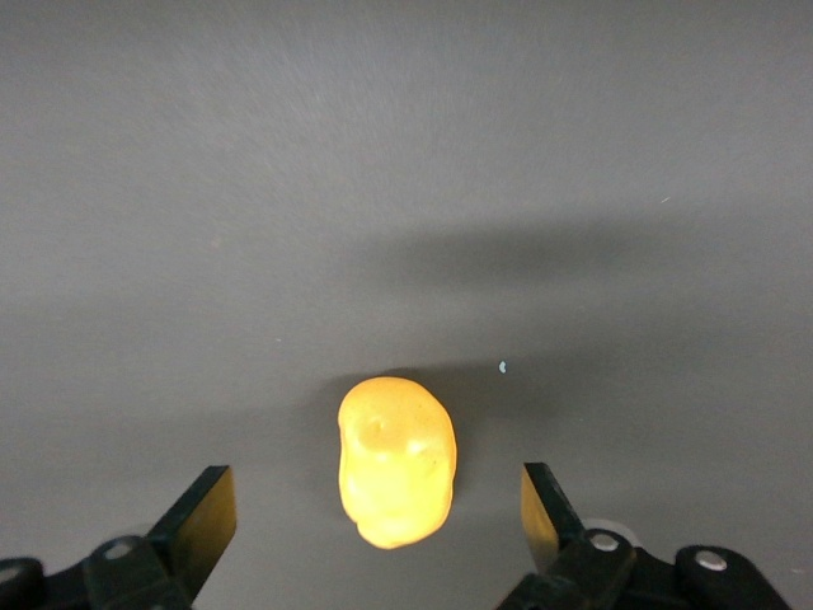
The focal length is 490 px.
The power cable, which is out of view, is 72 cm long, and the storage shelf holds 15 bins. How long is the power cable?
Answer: The power cable is 72 cm long.
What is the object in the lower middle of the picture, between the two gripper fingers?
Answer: A smooth yellow lump, like dough or putty
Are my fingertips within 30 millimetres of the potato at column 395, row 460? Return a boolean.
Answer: false
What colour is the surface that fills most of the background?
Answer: Plain grey
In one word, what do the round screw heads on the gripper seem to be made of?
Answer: Metal
